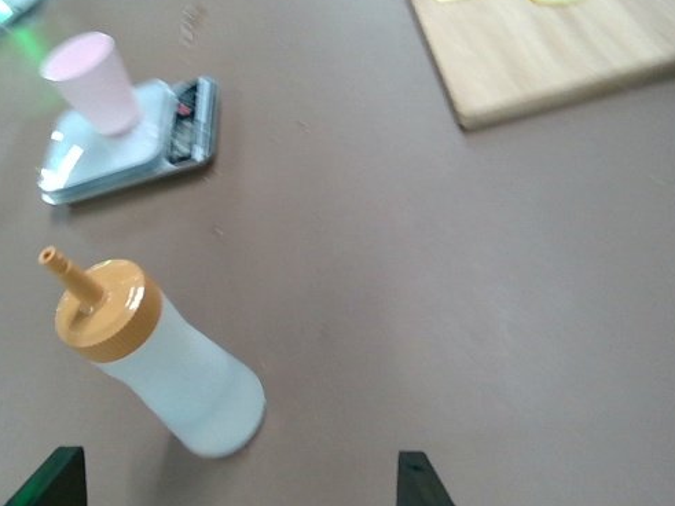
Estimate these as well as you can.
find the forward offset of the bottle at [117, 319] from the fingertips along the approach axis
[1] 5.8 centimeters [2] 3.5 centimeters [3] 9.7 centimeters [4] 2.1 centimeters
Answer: [3]
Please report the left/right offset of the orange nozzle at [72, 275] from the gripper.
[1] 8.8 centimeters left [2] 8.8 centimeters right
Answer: [1]
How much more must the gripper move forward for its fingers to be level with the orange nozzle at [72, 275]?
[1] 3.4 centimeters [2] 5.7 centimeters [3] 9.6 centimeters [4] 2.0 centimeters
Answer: [3]
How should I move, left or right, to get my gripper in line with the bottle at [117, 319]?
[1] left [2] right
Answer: [1]
